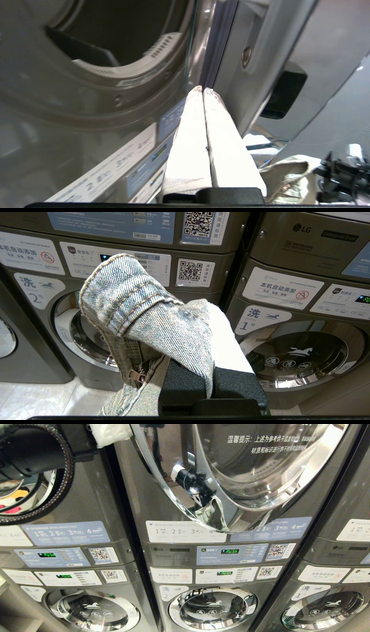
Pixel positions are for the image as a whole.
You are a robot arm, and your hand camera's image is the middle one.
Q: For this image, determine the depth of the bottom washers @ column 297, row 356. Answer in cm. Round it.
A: 79 cm.
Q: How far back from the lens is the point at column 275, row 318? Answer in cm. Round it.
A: 61 cm.
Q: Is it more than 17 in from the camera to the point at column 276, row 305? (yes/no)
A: Yes.
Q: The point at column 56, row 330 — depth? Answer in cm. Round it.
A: 74 cm.
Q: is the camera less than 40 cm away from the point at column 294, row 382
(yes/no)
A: No.
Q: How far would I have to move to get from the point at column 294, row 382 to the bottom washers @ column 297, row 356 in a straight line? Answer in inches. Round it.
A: 9 in.
